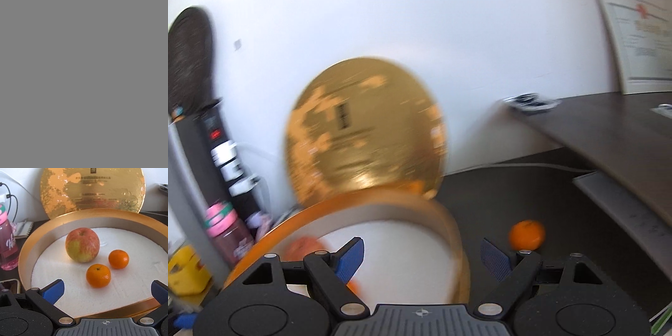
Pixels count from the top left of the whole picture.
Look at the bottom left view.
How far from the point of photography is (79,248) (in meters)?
0.287

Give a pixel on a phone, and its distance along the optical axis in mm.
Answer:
(12, 285), 282 mm

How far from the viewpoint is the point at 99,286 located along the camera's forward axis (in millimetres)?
251

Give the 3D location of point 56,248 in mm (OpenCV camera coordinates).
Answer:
(-75, -10, 371)

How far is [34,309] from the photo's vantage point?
8.4 cm

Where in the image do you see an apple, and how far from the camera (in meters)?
[82,244], 0.285 meters

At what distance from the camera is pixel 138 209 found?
0.430 metres

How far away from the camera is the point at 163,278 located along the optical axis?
0.869 feet

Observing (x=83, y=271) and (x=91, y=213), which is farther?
(x=91, y=213)

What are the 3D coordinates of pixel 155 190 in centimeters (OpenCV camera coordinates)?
(33.0, -29.8, 54.5)

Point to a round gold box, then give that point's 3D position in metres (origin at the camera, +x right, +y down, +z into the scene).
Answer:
(37, 244), at (-0.119, -0.019, 0.331)

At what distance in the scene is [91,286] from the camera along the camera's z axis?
268mm

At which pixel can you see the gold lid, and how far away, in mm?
[93, 179], 404 mm

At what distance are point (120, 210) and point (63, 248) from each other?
0.677ft

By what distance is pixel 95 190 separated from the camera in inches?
16.35

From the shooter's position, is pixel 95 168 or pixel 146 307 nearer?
pixel 146 307

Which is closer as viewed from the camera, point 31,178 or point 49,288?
point 49,288

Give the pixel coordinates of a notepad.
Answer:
(23,229)

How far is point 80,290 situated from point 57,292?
0.461 ft

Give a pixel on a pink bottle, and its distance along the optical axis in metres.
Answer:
[0, 238], 0.285 metres

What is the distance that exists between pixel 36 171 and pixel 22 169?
0.061 m

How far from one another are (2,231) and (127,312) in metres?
0.304

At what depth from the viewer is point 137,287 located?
25.7cm
